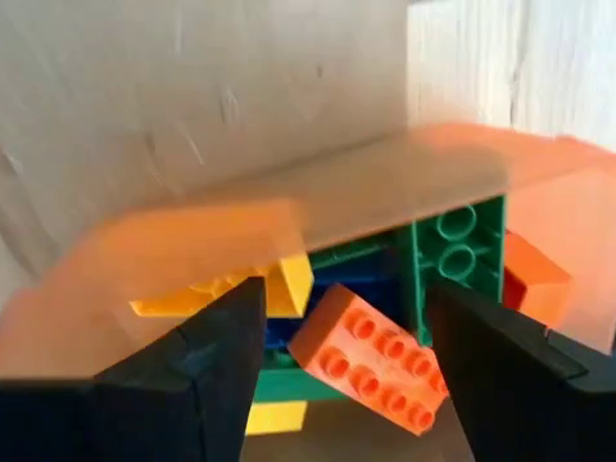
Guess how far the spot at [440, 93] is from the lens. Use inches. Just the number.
6.3
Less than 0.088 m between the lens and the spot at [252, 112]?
No
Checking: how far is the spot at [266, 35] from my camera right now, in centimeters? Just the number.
13.8
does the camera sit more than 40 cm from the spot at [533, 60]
No
